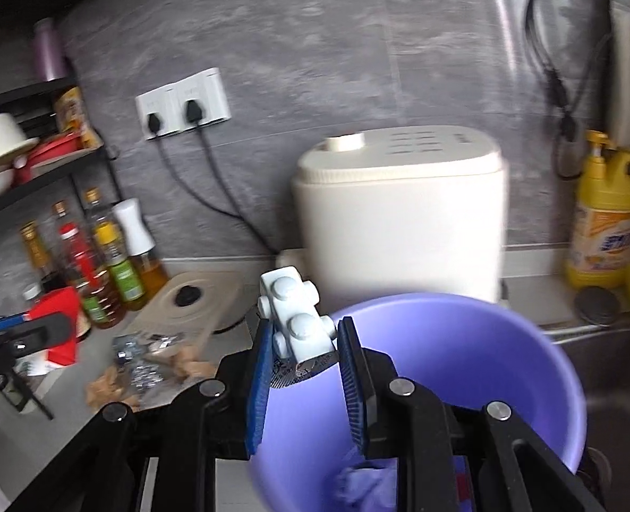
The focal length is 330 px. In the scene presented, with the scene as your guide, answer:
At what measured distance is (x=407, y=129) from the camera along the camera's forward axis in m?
0.365

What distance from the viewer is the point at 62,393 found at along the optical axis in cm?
39.3

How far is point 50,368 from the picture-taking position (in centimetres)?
15.0

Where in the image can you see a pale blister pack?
(298,322)

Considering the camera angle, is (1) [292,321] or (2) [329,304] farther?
(2) [329,304]

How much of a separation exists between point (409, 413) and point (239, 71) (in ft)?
1.623

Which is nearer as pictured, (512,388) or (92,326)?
(512,388)

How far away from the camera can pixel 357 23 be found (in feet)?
1.173

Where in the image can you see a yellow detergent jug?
[607,218]

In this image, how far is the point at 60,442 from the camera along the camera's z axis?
0.304m

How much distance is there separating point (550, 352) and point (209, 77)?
53.5 cm

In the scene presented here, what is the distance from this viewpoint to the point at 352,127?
0.439 m

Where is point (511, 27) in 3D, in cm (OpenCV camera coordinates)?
(27.2, -30.4, 30.1)

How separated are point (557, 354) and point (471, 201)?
131 mm

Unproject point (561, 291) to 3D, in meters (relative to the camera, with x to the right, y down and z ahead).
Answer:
(0.389, 0.061, 0.406)

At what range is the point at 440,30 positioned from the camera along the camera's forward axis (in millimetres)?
335

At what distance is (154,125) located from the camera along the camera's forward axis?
48.6cm

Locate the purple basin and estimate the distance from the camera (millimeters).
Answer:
(488, 329), 210 millimeters

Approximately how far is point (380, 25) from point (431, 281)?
34.0 cm

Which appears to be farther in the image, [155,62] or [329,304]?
[155,62]
